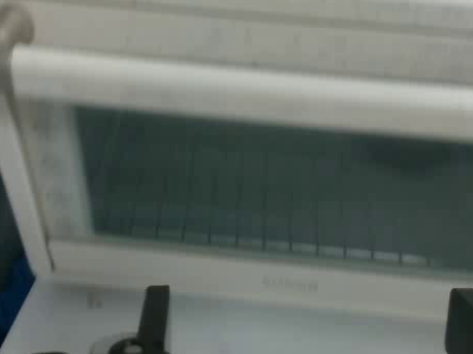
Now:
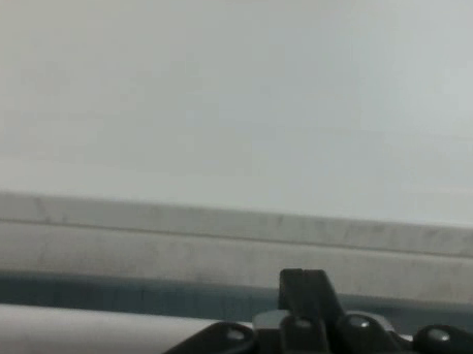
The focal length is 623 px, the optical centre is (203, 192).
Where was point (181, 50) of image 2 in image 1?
out of view
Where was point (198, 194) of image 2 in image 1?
out of view
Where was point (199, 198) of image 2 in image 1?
out of view
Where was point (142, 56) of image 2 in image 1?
out of view
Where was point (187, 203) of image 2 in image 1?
out of view
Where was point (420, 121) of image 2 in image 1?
out of view
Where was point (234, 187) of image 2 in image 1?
out of view
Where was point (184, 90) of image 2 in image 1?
out of view
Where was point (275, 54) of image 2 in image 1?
out of view
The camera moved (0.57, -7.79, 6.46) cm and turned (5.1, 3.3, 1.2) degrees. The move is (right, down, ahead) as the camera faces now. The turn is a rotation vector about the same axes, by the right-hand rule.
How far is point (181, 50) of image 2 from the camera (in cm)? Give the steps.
Same point in image 1: out of view, so can't triangulate
Estimated depth ~ 31.5 cm
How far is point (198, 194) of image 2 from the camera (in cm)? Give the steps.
Same point in image 1: out of view, so can't triangulate
Estimated depth ~ 24.7 cm
